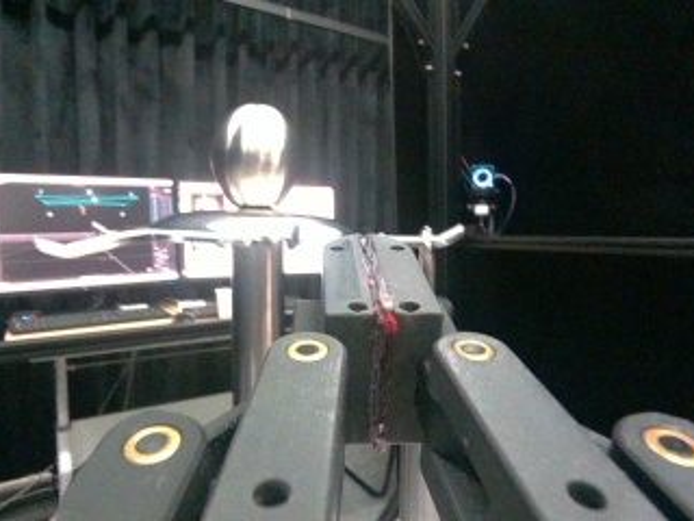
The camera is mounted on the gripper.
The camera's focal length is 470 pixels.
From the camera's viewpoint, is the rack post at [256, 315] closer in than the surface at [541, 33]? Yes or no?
yes
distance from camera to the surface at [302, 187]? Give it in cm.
approximately 177.0 centimeters
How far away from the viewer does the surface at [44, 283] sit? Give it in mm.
approximately 1319 millimeters
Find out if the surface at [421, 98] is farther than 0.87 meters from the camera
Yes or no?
yes
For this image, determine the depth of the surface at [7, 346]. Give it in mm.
approximately 883 millimeters
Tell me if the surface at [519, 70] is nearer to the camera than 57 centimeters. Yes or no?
no
